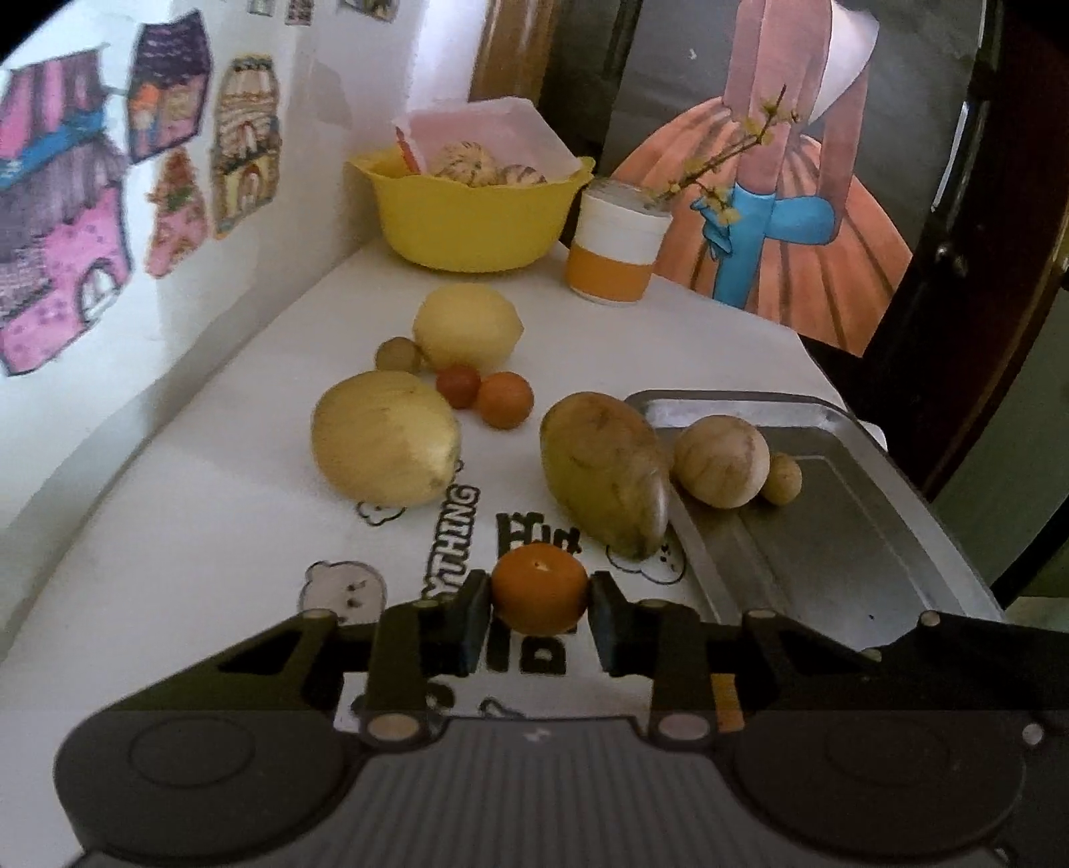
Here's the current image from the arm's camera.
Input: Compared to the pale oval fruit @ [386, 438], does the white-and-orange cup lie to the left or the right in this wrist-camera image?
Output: Right.
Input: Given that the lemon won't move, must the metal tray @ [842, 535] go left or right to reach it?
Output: Left.
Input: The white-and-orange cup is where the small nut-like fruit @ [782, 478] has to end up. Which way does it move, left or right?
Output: Left.
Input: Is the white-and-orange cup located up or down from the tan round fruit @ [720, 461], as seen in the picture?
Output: Up.
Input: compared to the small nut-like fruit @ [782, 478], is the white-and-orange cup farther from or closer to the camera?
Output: Farther.
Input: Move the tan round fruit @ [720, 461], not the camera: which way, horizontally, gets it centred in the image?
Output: Left.
